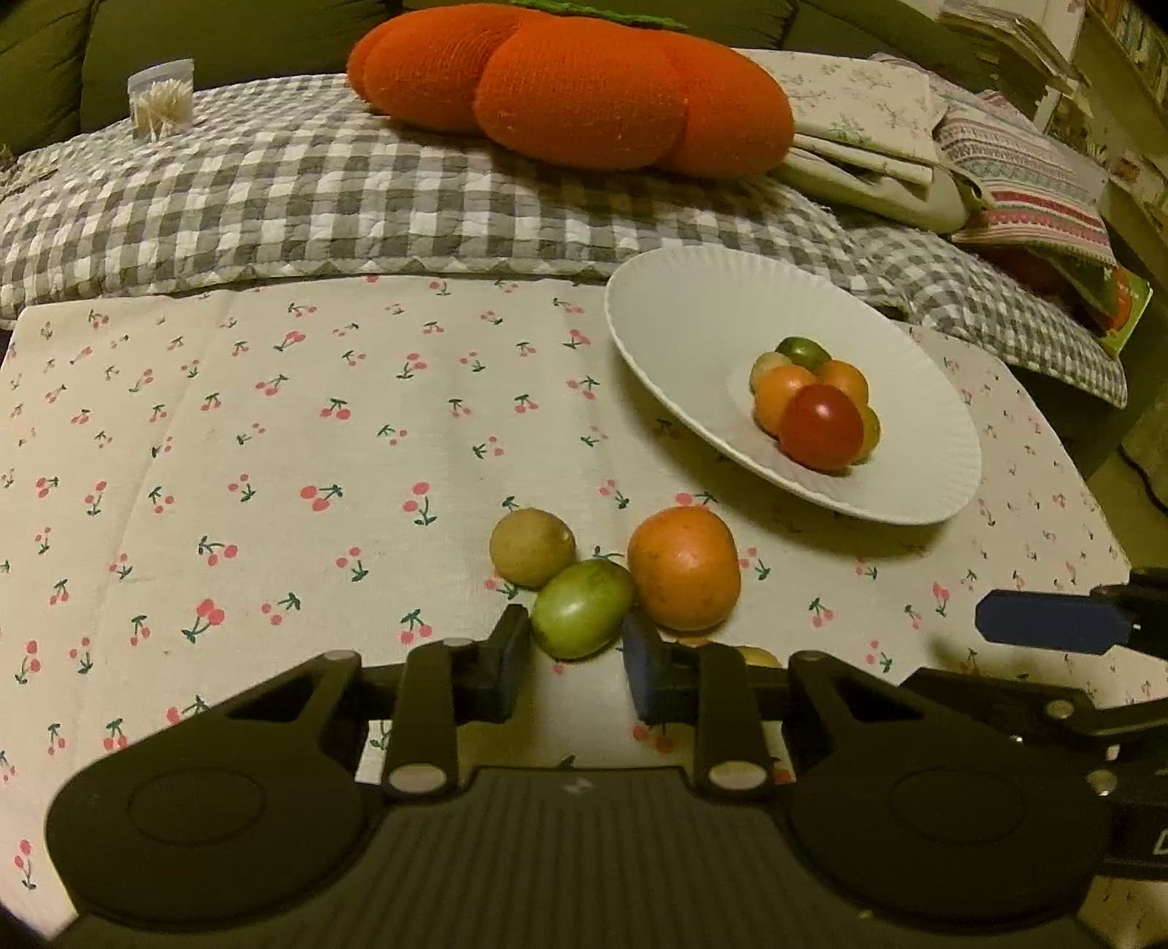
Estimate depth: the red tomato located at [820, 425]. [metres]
0.205 m
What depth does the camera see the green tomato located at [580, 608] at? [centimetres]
15.9 cm
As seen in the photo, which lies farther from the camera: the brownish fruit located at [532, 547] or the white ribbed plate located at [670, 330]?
the white ribbed plate
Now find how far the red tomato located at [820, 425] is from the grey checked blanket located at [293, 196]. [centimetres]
31.3 cm
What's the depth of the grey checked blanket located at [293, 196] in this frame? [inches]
10.2 in
